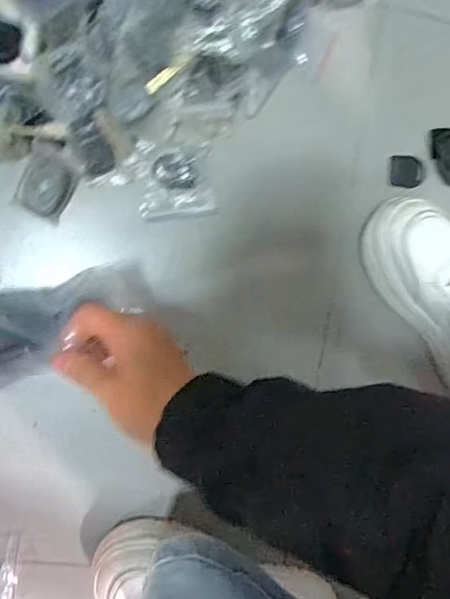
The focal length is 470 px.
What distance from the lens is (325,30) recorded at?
0.452 metres

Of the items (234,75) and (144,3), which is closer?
(144,3)

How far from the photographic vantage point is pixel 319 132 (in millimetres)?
465

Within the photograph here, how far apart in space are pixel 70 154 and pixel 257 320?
23.7cm

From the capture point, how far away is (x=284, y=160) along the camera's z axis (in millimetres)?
462

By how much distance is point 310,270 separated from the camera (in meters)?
0.478

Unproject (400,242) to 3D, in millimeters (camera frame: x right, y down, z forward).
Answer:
(159, -51, 423)

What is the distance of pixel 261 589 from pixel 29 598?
24.1cm

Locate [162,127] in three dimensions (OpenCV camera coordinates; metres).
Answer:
(-0.059, -0.162, 0.438)

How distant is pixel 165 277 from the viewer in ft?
1.472

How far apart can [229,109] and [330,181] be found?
12.5cm

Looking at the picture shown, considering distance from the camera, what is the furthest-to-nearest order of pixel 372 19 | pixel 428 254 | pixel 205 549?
1. pixel 372 19
2. pixel 428 254
3. pixel 205 549

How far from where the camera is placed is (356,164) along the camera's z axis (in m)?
0.477

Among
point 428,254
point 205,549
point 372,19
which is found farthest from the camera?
point 372,19

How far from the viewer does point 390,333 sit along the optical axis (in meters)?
0.492

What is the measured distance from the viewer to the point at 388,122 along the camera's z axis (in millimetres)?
476

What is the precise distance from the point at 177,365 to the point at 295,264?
0.221 meters

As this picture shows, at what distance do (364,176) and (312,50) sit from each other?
132 mm

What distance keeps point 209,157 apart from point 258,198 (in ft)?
0.206

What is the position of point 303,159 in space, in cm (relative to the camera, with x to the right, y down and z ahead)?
(7.8, -14.0, 46.6)

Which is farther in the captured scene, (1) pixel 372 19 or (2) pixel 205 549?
(1) pixel 372 19

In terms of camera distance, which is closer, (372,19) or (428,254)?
(428,254)

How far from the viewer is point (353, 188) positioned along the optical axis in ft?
1.572
